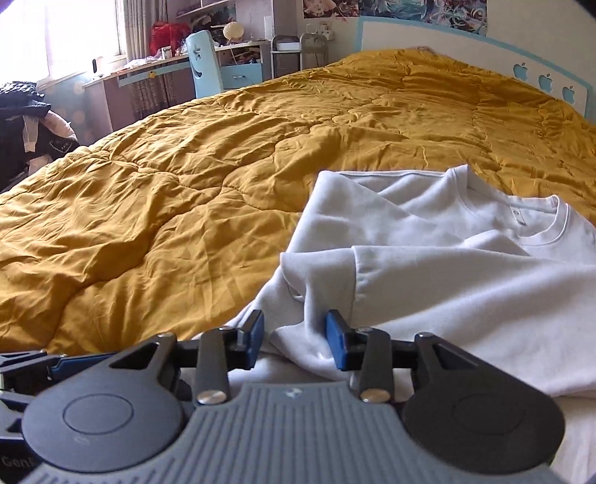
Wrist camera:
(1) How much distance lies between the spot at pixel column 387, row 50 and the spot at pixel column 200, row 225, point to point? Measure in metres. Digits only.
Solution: 1.448
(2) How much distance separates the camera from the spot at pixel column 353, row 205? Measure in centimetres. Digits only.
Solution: 26.6
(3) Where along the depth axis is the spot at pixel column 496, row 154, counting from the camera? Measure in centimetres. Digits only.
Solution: 43.0
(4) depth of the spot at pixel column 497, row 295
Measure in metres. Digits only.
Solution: 0.165
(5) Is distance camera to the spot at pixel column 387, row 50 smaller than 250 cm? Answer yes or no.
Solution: Yes.
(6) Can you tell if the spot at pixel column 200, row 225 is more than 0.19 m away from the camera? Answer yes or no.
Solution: Yes.
